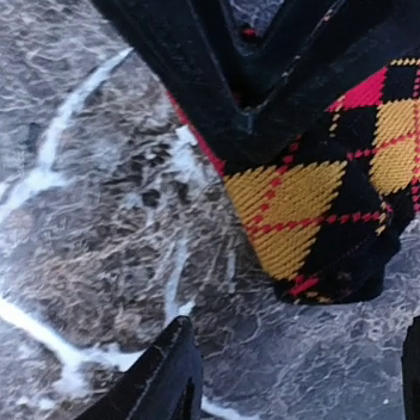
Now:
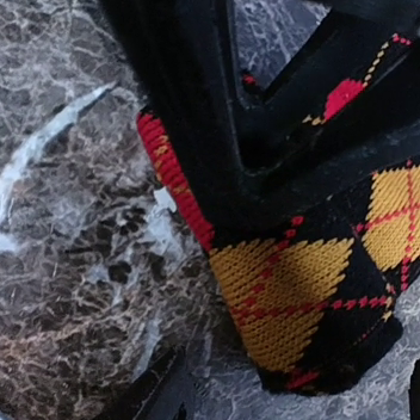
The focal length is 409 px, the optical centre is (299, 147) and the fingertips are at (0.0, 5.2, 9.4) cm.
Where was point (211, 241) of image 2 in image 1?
[223, 170]
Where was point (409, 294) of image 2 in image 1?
out of view
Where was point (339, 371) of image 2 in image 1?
[337, 278]
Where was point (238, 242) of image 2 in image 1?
[245, 170]
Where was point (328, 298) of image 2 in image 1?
[324, 214]
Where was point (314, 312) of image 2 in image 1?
[311, 225]
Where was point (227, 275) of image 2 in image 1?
[237, 197]
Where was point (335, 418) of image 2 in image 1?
[361, 341]
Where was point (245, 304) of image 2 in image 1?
[254, 222]
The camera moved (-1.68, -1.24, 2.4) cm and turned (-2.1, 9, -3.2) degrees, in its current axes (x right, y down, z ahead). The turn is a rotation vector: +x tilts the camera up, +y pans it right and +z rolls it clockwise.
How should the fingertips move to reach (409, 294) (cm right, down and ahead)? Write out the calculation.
Match in image 1: out of view, so can't triangulate
Depth by eye: about 14.6 cm
Right of the camera: about 4.2 cm
Down from the camera: about 5.6 cm
Offset = (right, down, depth) - fingertips = (4.2, 5.6, 14.6) - (0.0, 5.2, 9.4) = (4.2, 0.4, 5.2) cm
If I closed now, would that point be between the fingertips? no
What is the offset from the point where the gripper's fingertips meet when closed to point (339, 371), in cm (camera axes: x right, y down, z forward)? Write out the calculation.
Match in image 1: (337, 278)
Lens distortion: too large to triangulate
Depth by eye: about 8.6 cm
Right of the camera: about 0.9 cm
Down from the camera: about 5.2 cm
Offset = (right, down, depth) - fingertips = (0.9, 5.2, 8.6) - (0.0, 5.2, 9.4) = (0.9, 0.0, -0.8) cm
If I closed now, would that point be between the fingertips? yes
